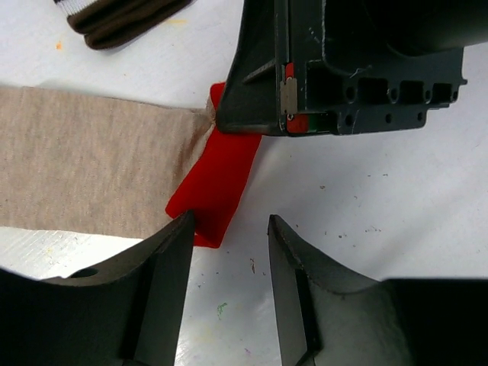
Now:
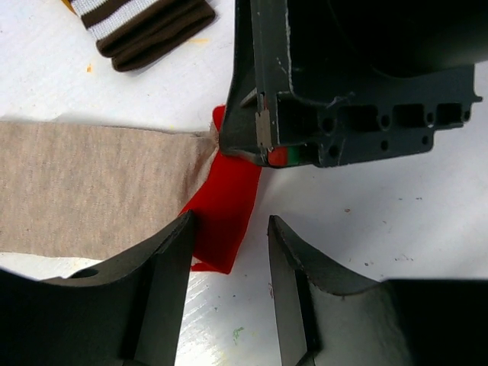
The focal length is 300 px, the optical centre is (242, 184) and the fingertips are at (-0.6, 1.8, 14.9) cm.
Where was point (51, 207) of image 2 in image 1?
[35, 177]
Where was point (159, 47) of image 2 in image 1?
[136, 26]
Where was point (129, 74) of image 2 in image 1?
[103, 52]
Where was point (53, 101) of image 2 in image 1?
[18, 78]
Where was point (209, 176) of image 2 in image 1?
[204, 152]
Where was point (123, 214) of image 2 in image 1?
[115, 186]
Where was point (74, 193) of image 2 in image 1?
[61, 163]
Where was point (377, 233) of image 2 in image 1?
[349, 208]
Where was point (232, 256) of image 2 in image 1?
[221, 234]
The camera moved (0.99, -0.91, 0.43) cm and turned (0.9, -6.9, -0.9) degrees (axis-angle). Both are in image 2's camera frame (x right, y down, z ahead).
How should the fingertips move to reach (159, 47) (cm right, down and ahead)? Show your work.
Match in image 1: (136, 26)
Lens distortion: small
Without the rotation = (136, 26) rotated by (-0.9, 6.9, 0.9) degrees = (178, 36)
Disparity in x = 178 - 159 = 19 px
Pixels from centre = 178 - 242 = -64 px
Depth = (focal length * move right - pixels from centre * move ahead) / disparity = (300 * 0.99 - (-64) * 0.43) / 19 = (297 - (-27.52)) / 19 = 324.52 / 19 = 17.1 cm
Right of the camera = (x - centre x) * depth / focal length = (159 - 242) * 17.1 / 300 = -4.7 cm
Down from the camera = (y - centre y) * depth / focal length = (47 - 184) * 17.1 / 300 = -7.8 cm
Offset = (right, down, depth) - fingertips = (-4.7, -7.8, 17.1) - (-0.6, 1.8, 14.9) = (-4.1, -9.6, 2.2) cm
Between the fingers? no
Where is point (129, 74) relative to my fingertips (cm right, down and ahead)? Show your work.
Match in image 1: (103, 52)
Lens distortion: small
Without the rotation = (103, 52) rotated by (-0.9, 6.9, 0.9) degrees = (147, 62)
Disparity in x = 147 - 129 = 18 px
Pixels from centre = 147 - 242 = -95 px
Depth = (focal length * move right - pixels from centre * move ahead) / disparity = (300 * 0.99 - (-95) * 0.43) / 18 = (297 - (-40.85)) / 18 = 337.85 / 18 = 18.8 cm
Right of the camera ~ -7.2 cm
Down from the camera ~ -7.0 cm
Offset = (right, down, depth) - fingertips = (-7.2, -7.0, 18.8) - (-0.6, 1.8, 14.9) = (-6.6, -8.8, 3.9) cm
Between the fingers? no
